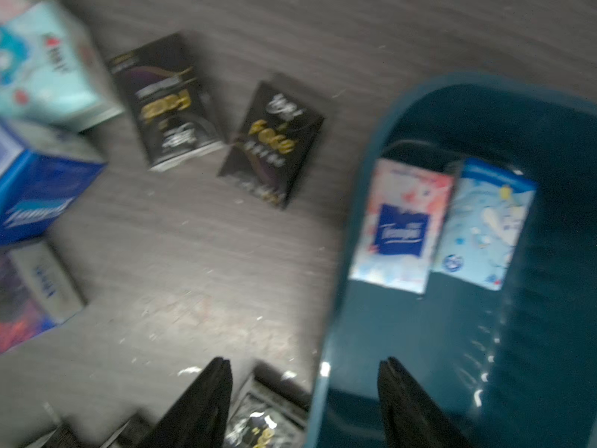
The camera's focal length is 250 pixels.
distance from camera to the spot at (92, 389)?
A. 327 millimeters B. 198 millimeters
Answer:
B.
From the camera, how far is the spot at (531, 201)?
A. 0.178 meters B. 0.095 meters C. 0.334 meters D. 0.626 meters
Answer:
A.
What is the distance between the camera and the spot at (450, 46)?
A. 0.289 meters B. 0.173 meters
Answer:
B.
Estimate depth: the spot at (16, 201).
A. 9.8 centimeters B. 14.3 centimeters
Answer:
B.
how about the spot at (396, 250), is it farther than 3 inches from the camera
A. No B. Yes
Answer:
B.
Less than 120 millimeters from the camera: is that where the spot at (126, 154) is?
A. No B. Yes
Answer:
A.
